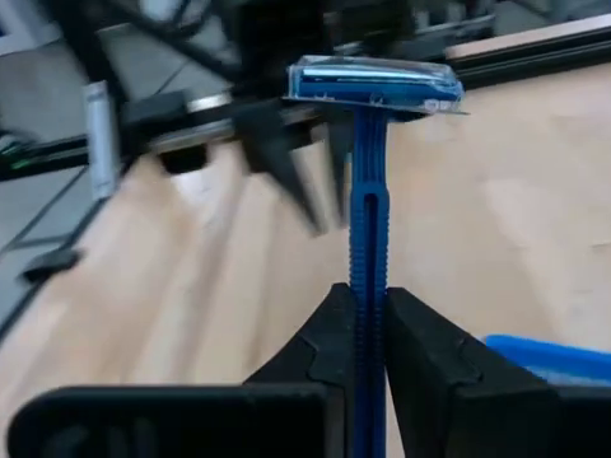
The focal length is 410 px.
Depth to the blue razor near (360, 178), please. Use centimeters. The distance from the camera to the blue razor near (360, 178) is 9.7 cm.
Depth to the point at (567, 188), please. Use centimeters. The distance from the camera to the point at (567, 188) is 32.8 cm.
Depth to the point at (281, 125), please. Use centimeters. The distance from the camera to the point at (281, 125) is 22.0 cm.
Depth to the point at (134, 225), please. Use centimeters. The distance from the camera to the point at (134, 225) is 44.9 cm.
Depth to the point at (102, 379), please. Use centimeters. The distance from the camera to the point at (102, 379) is 29.2 cm.
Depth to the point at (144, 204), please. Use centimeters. The distance from the camera to the point at (144, 204) is 48.3 cm.
